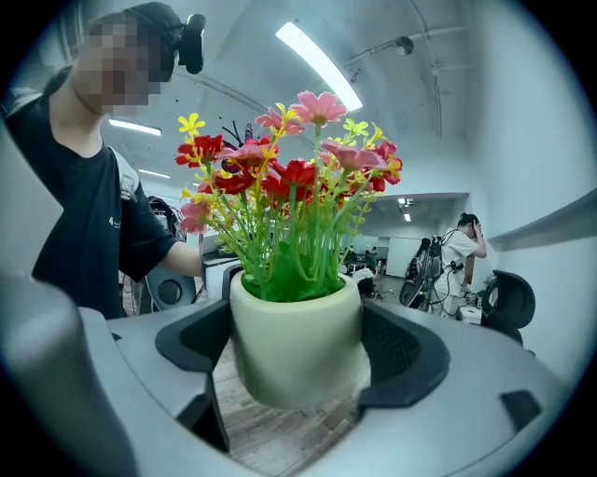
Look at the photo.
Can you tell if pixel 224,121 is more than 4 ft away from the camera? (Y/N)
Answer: Y
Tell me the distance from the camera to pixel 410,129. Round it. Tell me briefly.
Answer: Depth: 6 ft.
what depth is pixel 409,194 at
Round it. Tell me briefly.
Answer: About 6 ft from the camera.
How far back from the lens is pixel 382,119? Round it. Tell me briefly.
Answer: Around 6 ft.
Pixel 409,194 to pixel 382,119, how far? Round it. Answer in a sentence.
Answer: The distance is about 4 ft.
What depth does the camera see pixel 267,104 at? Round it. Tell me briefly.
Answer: Close to 6 ft.
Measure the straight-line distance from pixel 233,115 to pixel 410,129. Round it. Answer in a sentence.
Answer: It's about 11 ft.
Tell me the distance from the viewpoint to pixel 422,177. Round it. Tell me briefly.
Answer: Somewhere near 6 ft.
